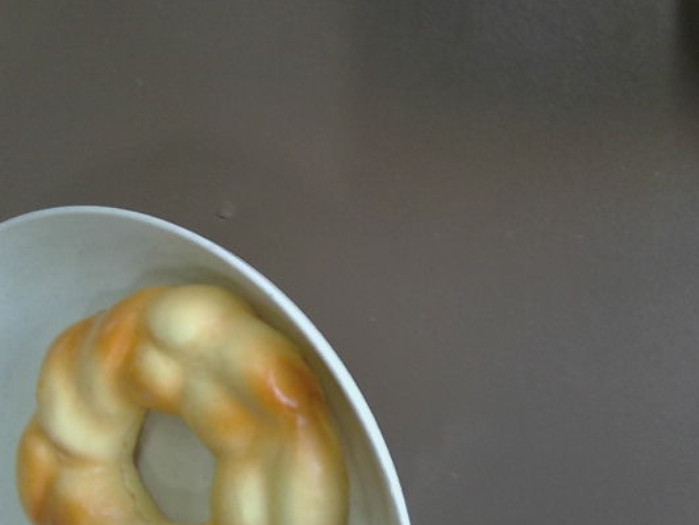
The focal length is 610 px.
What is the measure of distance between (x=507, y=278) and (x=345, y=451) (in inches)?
3.23

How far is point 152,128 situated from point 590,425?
19.3 cm

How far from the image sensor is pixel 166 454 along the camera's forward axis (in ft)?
0.667

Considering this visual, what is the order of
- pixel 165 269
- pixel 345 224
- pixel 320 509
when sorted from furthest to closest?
pixel 345 224, pixel 165 269, pixel 320 509

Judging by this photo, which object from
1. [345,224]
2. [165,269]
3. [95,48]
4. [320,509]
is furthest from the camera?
[95,48]

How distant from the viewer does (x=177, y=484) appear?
0.202m

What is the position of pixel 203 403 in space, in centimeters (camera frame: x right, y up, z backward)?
(-4.1, -4.0, -17.2)

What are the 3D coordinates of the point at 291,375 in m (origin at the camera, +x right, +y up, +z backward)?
(-0.016, -0.031, -0.167)

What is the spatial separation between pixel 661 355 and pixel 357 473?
0.107m

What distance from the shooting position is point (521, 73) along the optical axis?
0.208 m

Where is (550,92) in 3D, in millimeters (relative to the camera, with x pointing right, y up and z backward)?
(68, 58, -206)

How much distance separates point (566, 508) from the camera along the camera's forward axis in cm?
20.2

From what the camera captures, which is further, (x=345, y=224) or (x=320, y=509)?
(x=345, y=224)

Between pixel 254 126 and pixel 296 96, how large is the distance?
0.064 ft

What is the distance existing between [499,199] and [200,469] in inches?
5.29

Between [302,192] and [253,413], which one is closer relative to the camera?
[253,413]

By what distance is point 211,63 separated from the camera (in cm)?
23.3

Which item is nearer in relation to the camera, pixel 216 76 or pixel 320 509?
pixel 320 509

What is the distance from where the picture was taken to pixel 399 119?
217 millimetres

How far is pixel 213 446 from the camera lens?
17.3 centimetres

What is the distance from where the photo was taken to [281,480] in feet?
0.537

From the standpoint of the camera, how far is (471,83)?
212 mm

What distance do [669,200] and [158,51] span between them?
0.633ft
